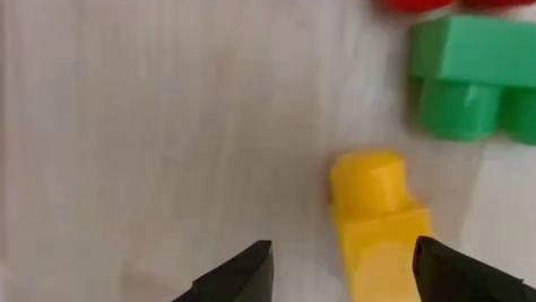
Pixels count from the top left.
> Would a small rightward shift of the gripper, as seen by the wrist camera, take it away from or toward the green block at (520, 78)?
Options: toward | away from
toward
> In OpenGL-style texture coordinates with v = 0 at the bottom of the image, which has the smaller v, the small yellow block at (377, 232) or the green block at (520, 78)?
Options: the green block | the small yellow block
the small yellow block
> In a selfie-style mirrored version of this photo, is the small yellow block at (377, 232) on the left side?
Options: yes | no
yes
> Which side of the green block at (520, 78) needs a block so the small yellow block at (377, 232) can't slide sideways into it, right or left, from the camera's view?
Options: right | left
left
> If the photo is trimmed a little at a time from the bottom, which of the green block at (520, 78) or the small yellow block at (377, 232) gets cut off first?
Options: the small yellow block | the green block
the small yellow block
